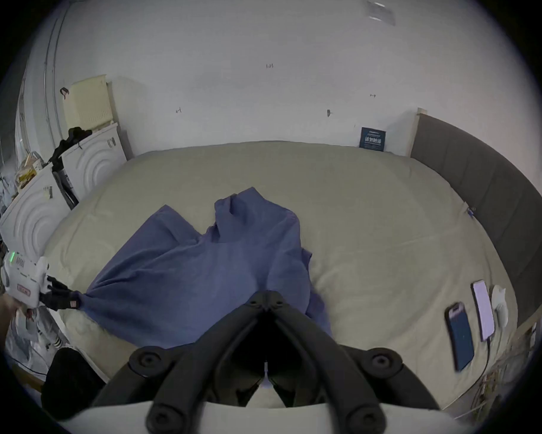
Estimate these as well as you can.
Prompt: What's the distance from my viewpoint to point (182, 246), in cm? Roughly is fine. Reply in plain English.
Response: The z-distance from the camera to point (182, 246) is 33 centimetres.

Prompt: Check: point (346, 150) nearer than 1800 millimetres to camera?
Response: Yes.

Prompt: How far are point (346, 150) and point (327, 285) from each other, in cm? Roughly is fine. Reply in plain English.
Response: As the crow flies, point (346, 150) to point (327, 285) is 81 centimetres.

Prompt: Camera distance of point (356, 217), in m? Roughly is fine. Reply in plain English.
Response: In this image, the depth of point (356, 217) is roughly 0.39 metres.

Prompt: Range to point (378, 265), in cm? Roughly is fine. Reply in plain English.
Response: In camera coordinates, point (378, 265) has a depth of 29 centimetres.

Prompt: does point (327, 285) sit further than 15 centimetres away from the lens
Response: Yes.

